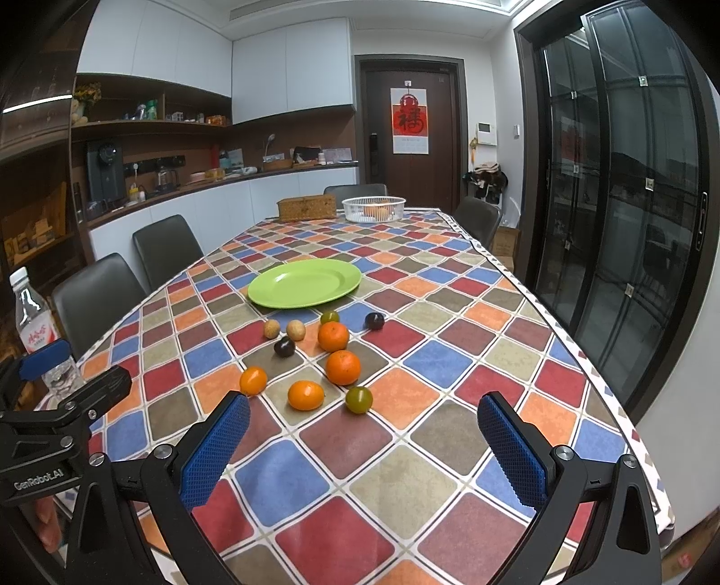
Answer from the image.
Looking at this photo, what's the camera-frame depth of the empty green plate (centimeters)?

Roughly 54.5 centimeters

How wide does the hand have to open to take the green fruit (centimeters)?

Roughly 2.8 centimeters

